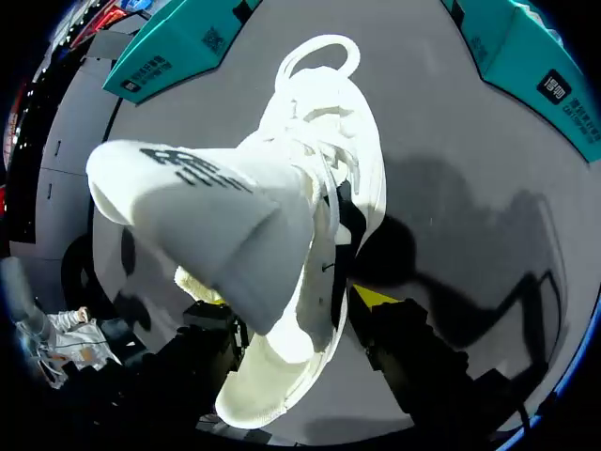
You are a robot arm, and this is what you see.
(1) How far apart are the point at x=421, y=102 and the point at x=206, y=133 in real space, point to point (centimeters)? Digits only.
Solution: 27.1
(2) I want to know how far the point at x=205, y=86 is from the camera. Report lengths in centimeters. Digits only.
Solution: 24.9
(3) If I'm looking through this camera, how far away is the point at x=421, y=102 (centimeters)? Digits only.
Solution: 15.6
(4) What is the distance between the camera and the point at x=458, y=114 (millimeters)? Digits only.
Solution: 142
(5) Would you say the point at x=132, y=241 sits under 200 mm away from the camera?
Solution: no
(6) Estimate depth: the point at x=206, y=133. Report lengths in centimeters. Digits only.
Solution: 23.7
